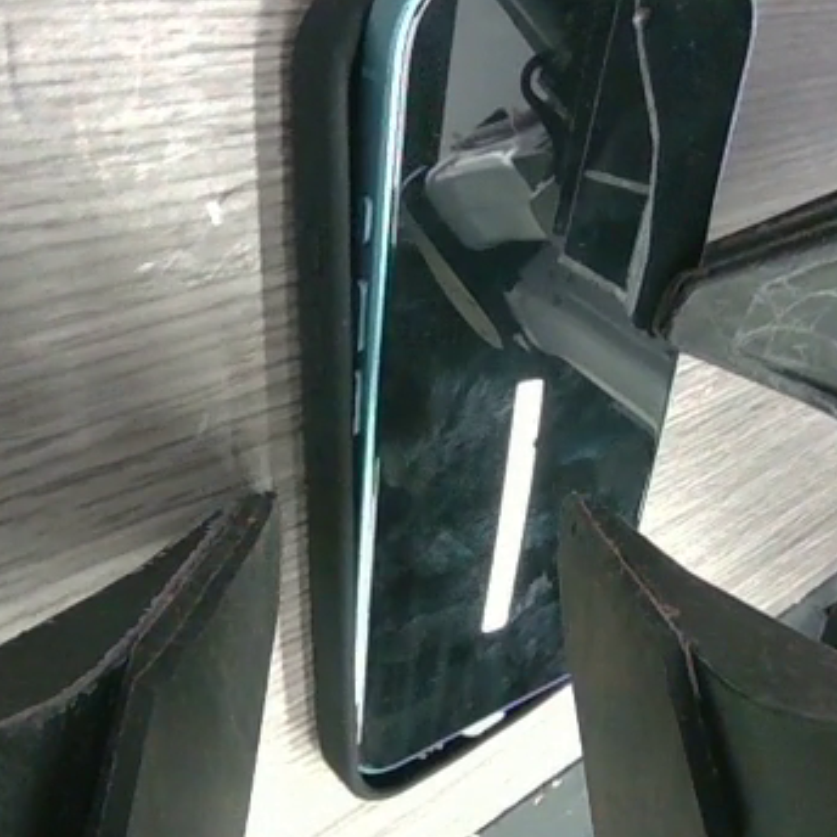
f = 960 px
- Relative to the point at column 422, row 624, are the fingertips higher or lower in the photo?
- Higher
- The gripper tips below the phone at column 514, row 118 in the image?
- Yep
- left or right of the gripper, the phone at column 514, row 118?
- Right
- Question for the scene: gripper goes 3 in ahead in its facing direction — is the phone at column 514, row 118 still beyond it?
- Nope
